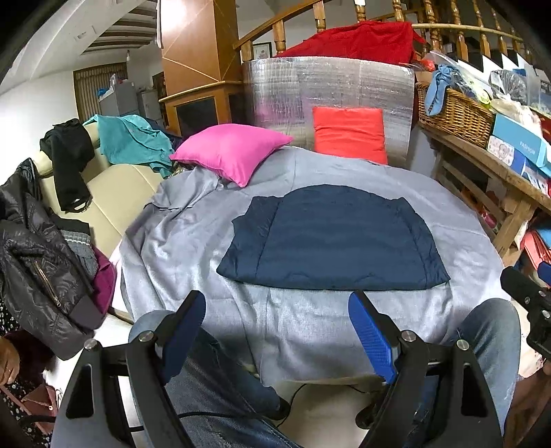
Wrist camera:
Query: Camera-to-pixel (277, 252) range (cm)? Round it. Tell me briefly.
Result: That's 40 cm.
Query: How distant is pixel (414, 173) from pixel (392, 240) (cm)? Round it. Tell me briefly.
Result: Approximately 68 cm.
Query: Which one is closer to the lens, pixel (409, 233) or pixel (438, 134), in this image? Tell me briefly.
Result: Going with pixel (409, 233).
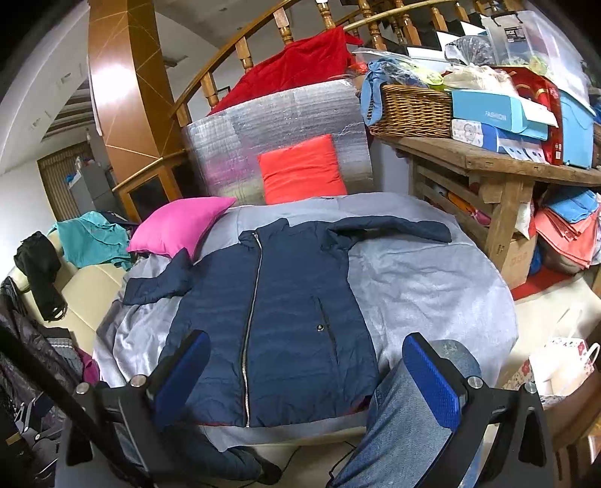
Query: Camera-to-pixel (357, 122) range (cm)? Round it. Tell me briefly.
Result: That's 101 cm.
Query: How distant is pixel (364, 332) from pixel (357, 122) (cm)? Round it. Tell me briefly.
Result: Approximately 106 cm.
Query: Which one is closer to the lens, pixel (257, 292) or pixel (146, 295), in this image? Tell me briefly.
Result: Going with pixel (257, 292).
